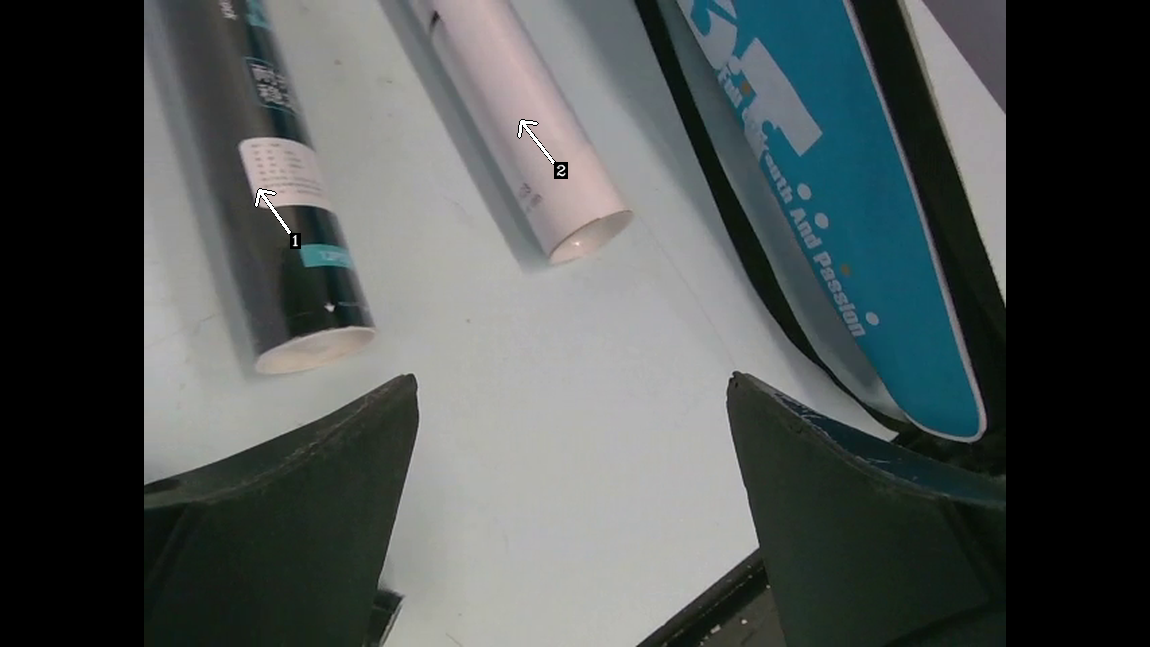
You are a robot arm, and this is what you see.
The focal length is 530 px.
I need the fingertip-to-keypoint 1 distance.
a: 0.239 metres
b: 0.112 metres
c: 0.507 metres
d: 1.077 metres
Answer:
a
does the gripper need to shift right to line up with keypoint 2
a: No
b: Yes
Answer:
a
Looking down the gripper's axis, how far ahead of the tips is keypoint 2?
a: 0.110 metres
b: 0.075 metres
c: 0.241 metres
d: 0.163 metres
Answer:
c
